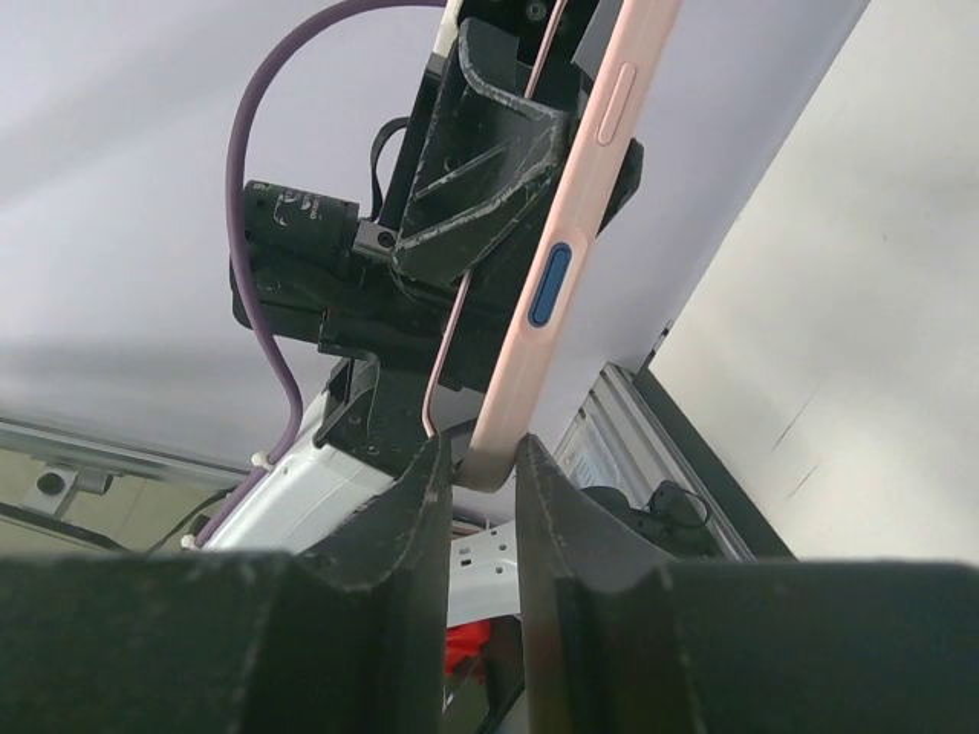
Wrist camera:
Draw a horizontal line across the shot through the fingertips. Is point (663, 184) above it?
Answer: yes
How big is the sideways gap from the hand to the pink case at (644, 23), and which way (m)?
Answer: 0.032 metres to the right
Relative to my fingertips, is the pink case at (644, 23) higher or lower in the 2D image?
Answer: higher
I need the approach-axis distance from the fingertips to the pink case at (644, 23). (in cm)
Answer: 4.8 centimetres
